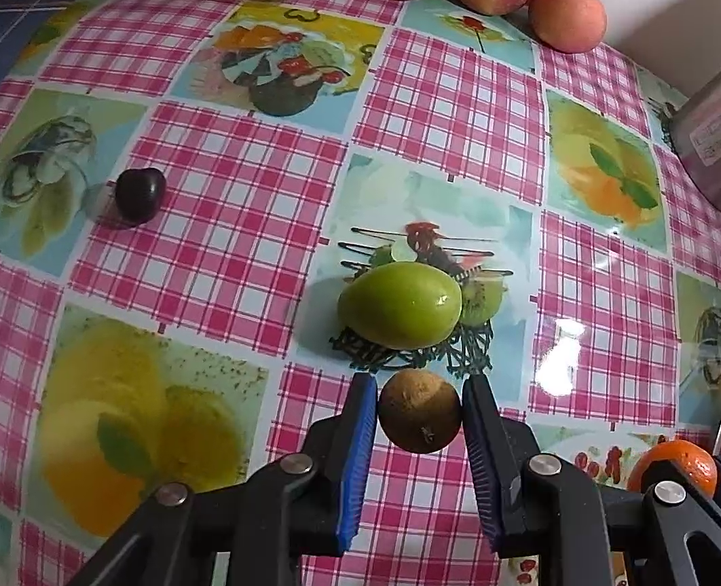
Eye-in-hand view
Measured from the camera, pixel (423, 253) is 214 millimeters away.
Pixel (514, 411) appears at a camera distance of 195 millimeters.
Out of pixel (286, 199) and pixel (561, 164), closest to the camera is pixel (286, 199).
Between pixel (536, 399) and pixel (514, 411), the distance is 15 millimeters.
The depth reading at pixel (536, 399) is 199 millimeters.
